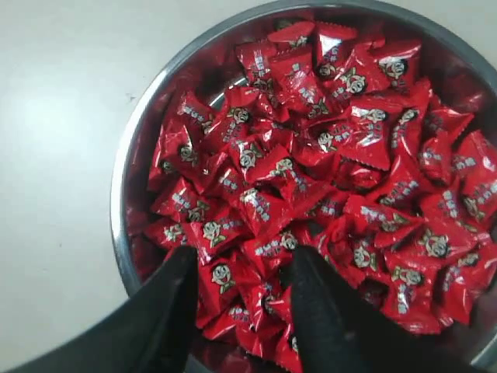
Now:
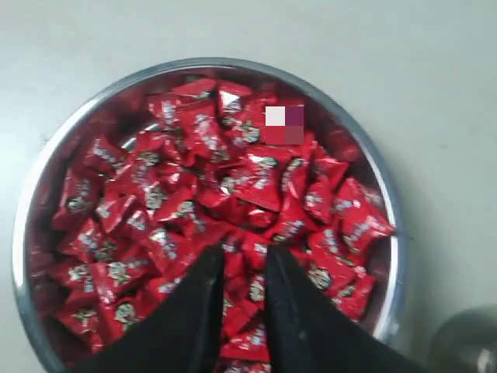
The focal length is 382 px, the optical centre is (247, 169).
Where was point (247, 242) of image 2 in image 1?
[350, 204]
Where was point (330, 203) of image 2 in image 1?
[450, 161]
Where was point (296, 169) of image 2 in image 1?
[409, 122]
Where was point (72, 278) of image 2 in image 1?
[167, 238]
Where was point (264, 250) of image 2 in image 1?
[371, 213]
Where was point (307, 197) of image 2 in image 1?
[423, 154]
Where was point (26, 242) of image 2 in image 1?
[122, 201]
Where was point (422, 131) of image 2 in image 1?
out of view
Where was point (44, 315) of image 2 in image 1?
[144, 273]
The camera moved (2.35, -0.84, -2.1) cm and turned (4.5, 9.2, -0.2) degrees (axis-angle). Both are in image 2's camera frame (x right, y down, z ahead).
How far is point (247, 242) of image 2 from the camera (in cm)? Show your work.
Match in image 1: (350, 204)
Lens distortion: small
Corrected for the turn = (350, 204) rotated by (-4.5, -9.2, 0.2) degrees = (287, 233)
Parallax in x = 287 - 247 = 40 px
Pixels from centre = 287 - 247 = 40 px
Depth = (focal length * move right - pixels from centre * move ahead) / parallax = (382 * 2.35 - 40 * (-2.1)) / 40 = (897.7 - (-84)) / 40 = 981.7 / 40 = 24.5 cm
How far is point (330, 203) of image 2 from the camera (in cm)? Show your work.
Match in image 1: (450, 161)
Lens distortion: small
Corrected for the turn = (450, 161) rotated by (-4.5, -9.2, 0.2) degrees = (377, 191)
Parallax in x = 377 - 330 = 47 px
Pixels from centre = 377 - 247 = 130 px
Depth = (focal length * move right - pixels from centre * move ahead) / parallax = (382 * 2.35 - 130 * (-2.1)) / 47 = (897.7 - (-273)) / 47 = 1170.7 / 47 = 24.9 cm
